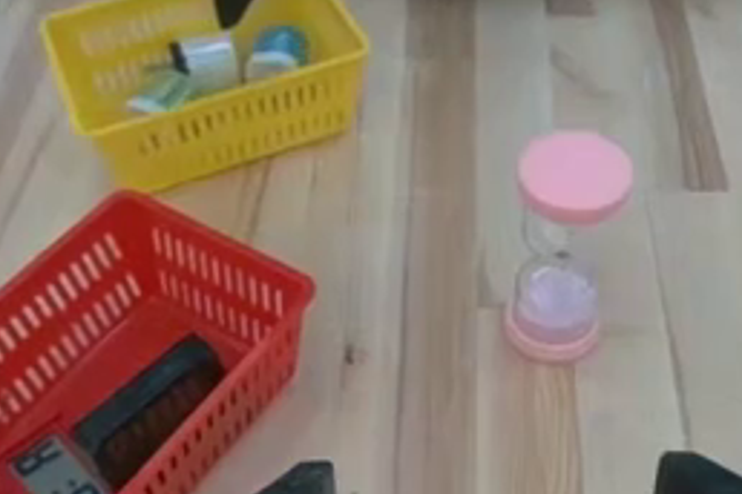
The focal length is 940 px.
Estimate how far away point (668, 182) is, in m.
0.489
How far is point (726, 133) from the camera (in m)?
0.509
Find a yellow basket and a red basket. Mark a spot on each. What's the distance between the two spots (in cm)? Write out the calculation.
Yellow basket: pixel (110, 38), depth ≈ 52.1 cm
Red basket: pixel (142, 282), depth ≈ 44.0 cm
Difference across the image ≈ 14.8 cm
Depth difference = 52.1 - 44.0 = 8.1 cm
Straight-line distance = sqrt(difference across the image^2 + depth difference^2) = sqrt(14.8^2 + 8.1^2) = 16.9 cm
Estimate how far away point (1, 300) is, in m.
0.381
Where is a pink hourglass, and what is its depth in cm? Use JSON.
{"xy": [576, 168], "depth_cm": 35.6}
